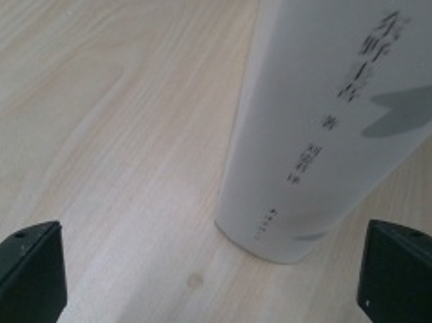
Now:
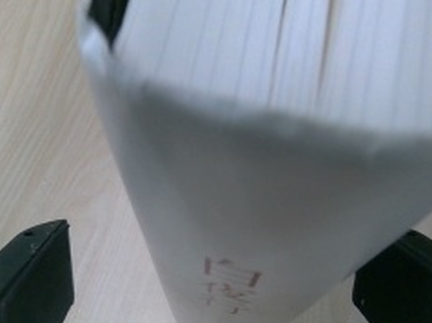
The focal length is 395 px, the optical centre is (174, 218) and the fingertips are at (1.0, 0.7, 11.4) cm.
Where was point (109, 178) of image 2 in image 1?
[150, 28]
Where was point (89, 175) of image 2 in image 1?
[125, 20]
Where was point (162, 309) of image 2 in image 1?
[195, 182]
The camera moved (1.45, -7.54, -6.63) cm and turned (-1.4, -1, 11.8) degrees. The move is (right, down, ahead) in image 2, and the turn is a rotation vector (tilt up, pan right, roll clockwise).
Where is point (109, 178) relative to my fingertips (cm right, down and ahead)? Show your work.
Same point in image 1: (150, 28)
Lens distortion: small
Corrected for the turn = (150, 28) rotated by (1.4, 1, -11.8) degrees = (117, 25)
Parallax in y = 25 - 178 = -153 px
Pixels from centre = 25 - 218 = -193 px
Depth = (focal length * move down - pixels from centre * move ahead) / parallax = (395 * (-7.54) - (-193) * (-6.63)) / (-153) = (-2978.3 - 1279.59) / (-153) = -4257.89 / (-153) = 27.8 cm
Right of the camera = (x - centre x) * depth / focal length = (109 - 174) * 27.8 / 395 = -4.6 cm
Down from the camera = (y - centre y) * depth / focal length = (178 - 218) * 27.8 / 395 = -2.8 cm
Offset = (right, down, depth) - fingertips = (-4.6, -2.8, 27.8) - (1.0, 0.7, 11.4) = (-5.6, -3.5, 16.4) cm
Between the fingers? no
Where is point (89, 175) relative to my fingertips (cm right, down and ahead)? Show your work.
Same point in image 1: (125, 20)
Lens distortion: small
Corrected for the turn = (125, 20) rotated by (1.4, 1, -11.8) degrees = (91, 22)
Parallax in y = 22 - 175 = -153 px
Pixels from centre = 22 - 218 = -196 px
Depth = (focal length * move down - pixels from centre * move ahead) / parallax = (395 * (-7.54) - (-196) * (-6.63)) / (-153) = (-2978.3 - 1299.48) / (-153) = -4277.78 / (-153) = 28.0 cm
Right of the camera = (x - centre x) * depth / focal length = (89 - 174) * 28.0 / 395 = -6.0 cm
Down from the camera = (y - centre y) * depth / focal length = (175 - 218) * 28.0 / 395 = -3.0 cm
Offset = (right, down, depth) - fingertips = (-6.0, -3.0, 28.0) - (1.0, 0.7, 11.4) = (-7.0, -3.7, 16.6) cm
Between the fingers? no
